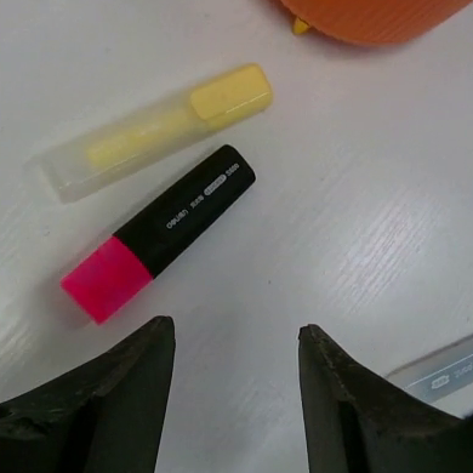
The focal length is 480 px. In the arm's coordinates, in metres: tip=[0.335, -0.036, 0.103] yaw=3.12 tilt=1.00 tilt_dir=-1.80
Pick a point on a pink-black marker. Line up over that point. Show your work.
Pink-black marker: pixel (138, 251)
Where the gripper would land: (185, 328)
Error right in the image: about -0.025 m
Error up in the image: about 0.034 m
Image right, in the arm's axes = (cos(yaw), sin(yaw)) = (cos(3.12), sin(3.12)) = (-1.000, 0.022)
Image up, in the arm's axes = (-sin(yaw), cos(yaw)) = (-0.022, -1.000)
Move = error right * image right + error up * image up = -0.025 * (-1.000, 0.022) + 0.034 * (-0.022, -1.000) = (0.024, -0.035) m
New position = tip + move = (0.335, -0.036) + (0.024, -0.035) = (0.359, -0.071) m
Length of the move = sqrt(0.024^2 + (-0.035)^2) = 0.042 m
Lined up before the move (within 0.02 m)? 0.042 >= 0.02, so no
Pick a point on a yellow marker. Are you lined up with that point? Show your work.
Yellow marker: pixel (114, 150)
Where the gripper would land: (185, 328)
Error right in the image: about -0.037 m
Error up in the image: about 0.081 m
Image right, in the arm's axes = (cos(yaw), sin(yaw)) = (cos(3.12), sin(3.12)) = (-1.000, 0.022)
Image up, in the arm's axes = (-sin(yaw), cos(yaw)) = (-0.022, -1.000)
Move = error right * image right + error up * image up = -0.037 * (-1.000, 0.022) + 0.081 * (-0.022, -1.000) = (0.035, -0.082) m
New position = tip + move = (0.335, -0.036) + (0.035, -0.082) = (0.370, -0.118) m
Length of the move = sqrt(0.035^2 + (-0.082)^2) = 0.089 m
Lined up (within 0.02 m)? 0.089 >= 0.02, so no
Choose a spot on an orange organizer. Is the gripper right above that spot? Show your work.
Orange organizer: pixel (354, 13)
Where the gripper would land: (185, 328)
Error right in the image: about 0.069 m
Error up in the image: about 0.149 m
Image right, in the arm's axes = (cos(yaw), sin(yaw)) = (cos(3.12), sin(3.12)) = (-1.000, 0.022)
Image up, in the arm's axes = (-sin(yaw), cos(yaw)) = (-0.022, -1.000)
Move = error right * image right + error up * image up = 0.069 * (-1.000, 0.022) + 0.149 * (-0.022, -1.000) = (-0.072, -0.147) m
New position = tip + move = (0.335, -0.036) + (-0.072, -0.147) = (0.263, -0.183) m
Length of the move = sqrt((-0.072)^2 + (-0.147)^2) = 0.164 m
Lined up (within 0.02 m)? 0.164 >= 0.02, so no
